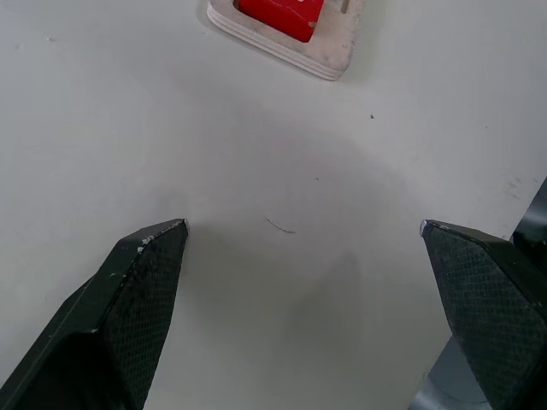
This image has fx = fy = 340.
- Is the red block at x=282, y=16 further away from the camera than pixel x=136, y=284?
- yes
- Tell me the distance from the viewpoint to pixel x=109, y=32. Give it in inches.
- around 4.5 inches
- camera to pixel x=211, y=320 distance pls
Give it in inches.
- around 3.8 inches
- Say the depth of pixel x=449, y=247. Give it in inches.
- around 3.4 inches
- Next, the distance between pixel x=136, y=284 and the red block at x=282, y=16. Give it in inches.
- around 4.2 inches
- Is it pixel x=503, y=183 or pixel x=150, y=325 that's farther from the camera?
- pixel x=503, y=183
